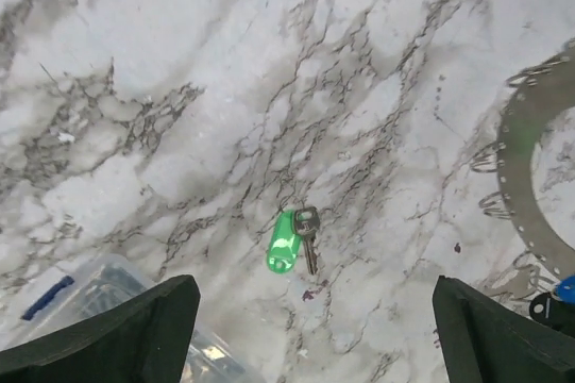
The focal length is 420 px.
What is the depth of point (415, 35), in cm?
35.7
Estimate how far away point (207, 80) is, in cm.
29.1
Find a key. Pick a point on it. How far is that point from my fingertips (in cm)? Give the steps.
Where the fingertips would meet: at (315, 287), depth: about 14.9 cm
Key: at (305, 218), depth: about 32.5 cm
Ahead = object depth - fingertip depth = 32.5 - 14.9 = 17.6 cm
Right of the fingertips: about -1.6 cm
Down from the fingertips: about -3.2 cm
Straight-line distance = sqrt(ahead^2 + right^2 + down^2) = sqrt(17.6^2 + (-1.6)^2 + (-3.2)^2) = 18.0 cm
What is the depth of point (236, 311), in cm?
30.9
